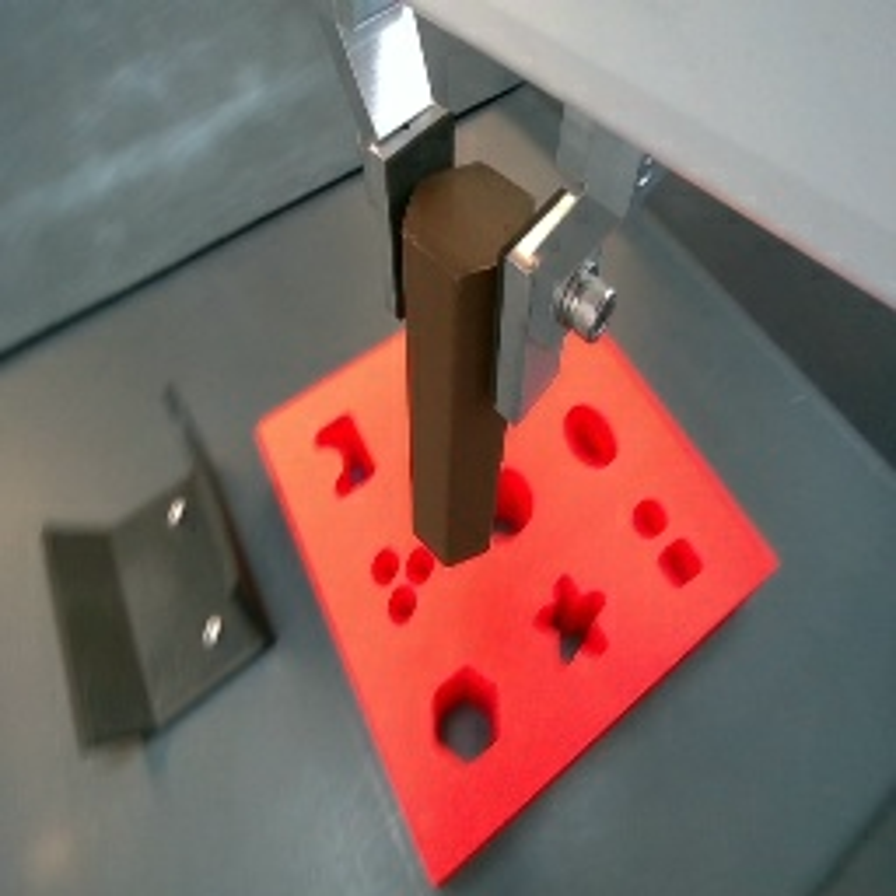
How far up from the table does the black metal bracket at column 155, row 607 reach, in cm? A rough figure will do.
6
